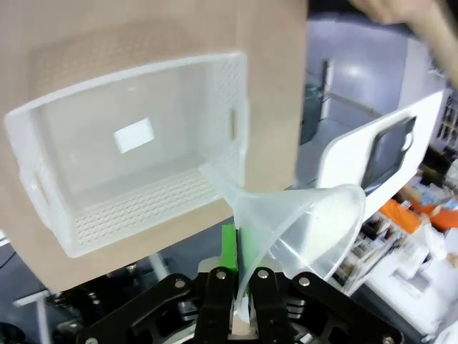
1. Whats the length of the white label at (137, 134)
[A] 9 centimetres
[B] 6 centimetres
B
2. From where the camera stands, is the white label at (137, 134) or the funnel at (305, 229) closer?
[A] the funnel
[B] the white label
A
